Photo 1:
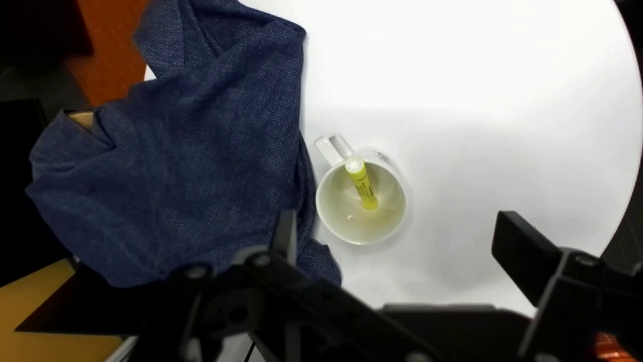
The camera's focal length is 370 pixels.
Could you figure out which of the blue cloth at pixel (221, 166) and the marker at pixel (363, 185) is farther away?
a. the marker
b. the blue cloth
b.
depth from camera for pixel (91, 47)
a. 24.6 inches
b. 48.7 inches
b.
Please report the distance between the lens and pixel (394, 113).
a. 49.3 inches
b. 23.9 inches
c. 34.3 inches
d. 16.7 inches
d.
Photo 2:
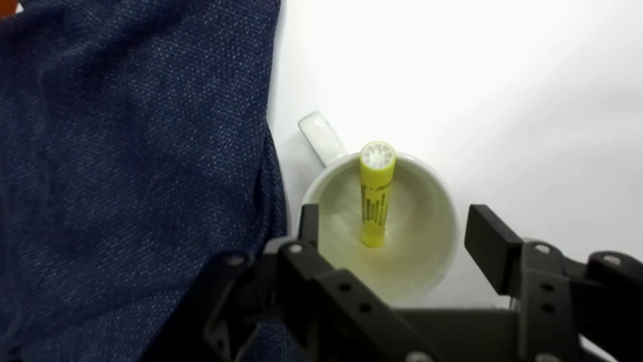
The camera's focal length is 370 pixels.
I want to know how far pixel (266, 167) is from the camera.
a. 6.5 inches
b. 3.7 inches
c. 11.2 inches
c.
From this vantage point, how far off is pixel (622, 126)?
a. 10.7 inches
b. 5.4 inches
a.
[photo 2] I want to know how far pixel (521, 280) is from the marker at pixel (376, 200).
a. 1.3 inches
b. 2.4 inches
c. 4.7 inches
c.
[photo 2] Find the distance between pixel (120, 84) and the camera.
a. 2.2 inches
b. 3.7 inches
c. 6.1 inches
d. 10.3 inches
d.
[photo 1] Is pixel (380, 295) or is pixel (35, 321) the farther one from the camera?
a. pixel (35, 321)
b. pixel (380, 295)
a.
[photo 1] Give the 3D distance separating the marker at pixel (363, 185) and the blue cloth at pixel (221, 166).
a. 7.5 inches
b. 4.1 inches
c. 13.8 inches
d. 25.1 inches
a.
